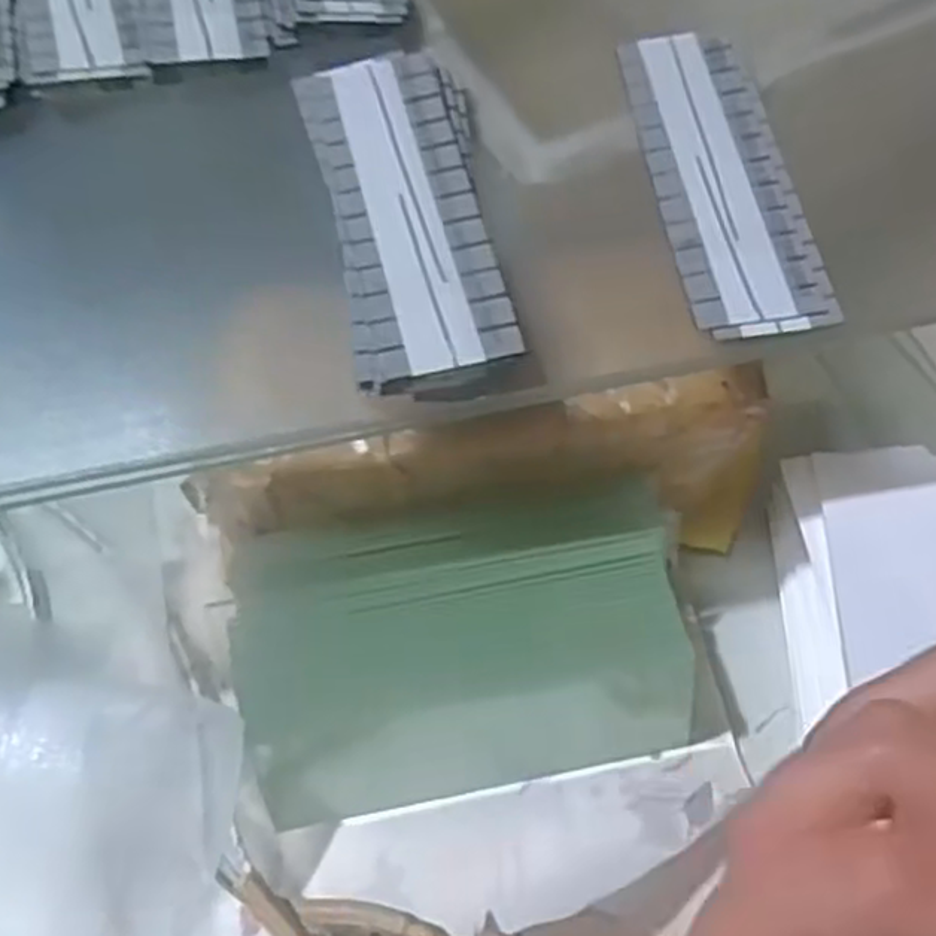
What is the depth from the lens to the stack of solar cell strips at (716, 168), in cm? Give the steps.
Edge pixels: (672, 34), (772, 336)
Physical size across the view: about 10.0 cm
Size in the image = sqrt((772 - 672)^2 + (336 - 34)^2) = 318 px
Focal length: about 1040 px
Depth = focal length * physical size / size in the image = 1040 * 10.0 / 318 = 32.7 cm
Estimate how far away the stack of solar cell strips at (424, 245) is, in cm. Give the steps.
Edge pixels: (373, 57), (449, 388)
Physical size across the view: about 10.0 cm
Size in the image = sqrt((449 - 373)^2 + (388 - 57)^2) = 340 px
Depth = focal length * physical size / size in the image = 1040 * 10.0 / 340 = 30.6 cm
